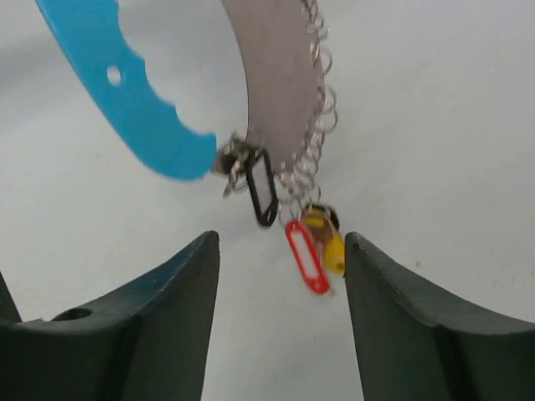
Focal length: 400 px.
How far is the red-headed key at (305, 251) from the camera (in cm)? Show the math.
Actual span ≈ 5.6 cm
Edges: (293, 220), (322, 294)
Span in the image = √((322 - 293)² + (294 - 220)²) = 79 px
Depth = focal length · actual span / span in the image = 400 · 5.6 / 79 = 28.4 cm
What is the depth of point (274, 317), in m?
0.28
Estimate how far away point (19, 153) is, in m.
0.33
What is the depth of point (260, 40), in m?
0.20
